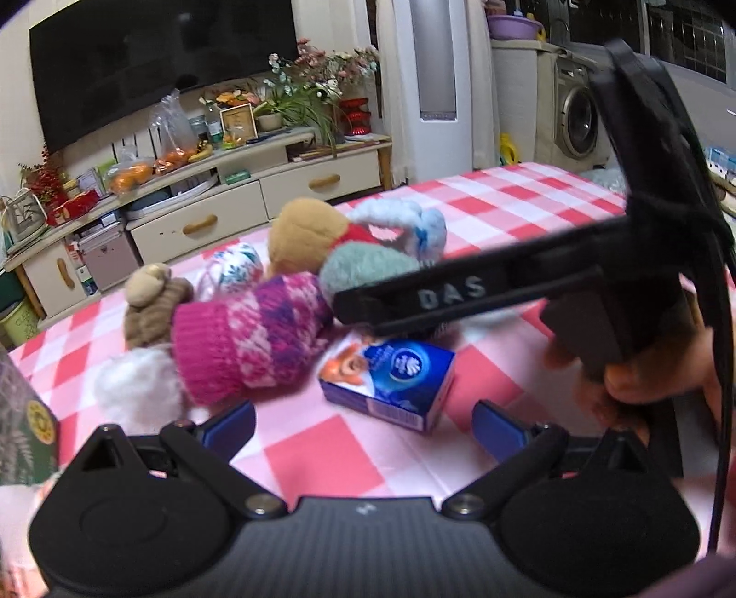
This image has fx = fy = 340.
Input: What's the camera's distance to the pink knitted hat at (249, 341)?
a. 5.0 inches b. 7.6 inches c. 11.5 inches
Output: b.
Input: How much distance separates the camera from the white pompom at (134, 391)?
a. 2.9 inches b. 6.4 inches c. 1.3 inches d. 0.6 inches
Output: b.
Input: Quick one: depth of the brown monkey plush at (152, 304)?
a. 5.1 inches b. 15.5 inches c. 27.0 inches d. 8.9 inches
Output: d.
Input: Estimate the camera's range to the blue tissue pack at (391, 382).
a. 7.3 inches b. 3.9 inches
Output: a.
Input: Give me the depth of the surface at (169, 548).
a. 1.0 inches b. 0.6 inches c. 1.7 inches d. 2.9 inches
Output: c.
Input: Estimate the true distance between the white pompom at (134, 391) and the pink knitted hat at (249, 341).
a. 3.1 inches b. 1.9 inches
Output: a.
